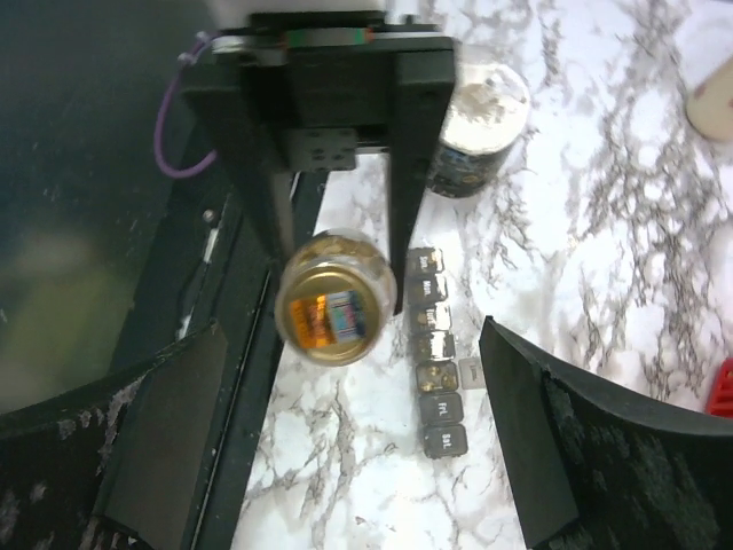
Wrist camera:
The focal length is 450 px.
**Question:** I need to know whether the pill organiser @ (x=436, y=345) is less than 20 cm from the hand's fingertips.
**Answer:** no

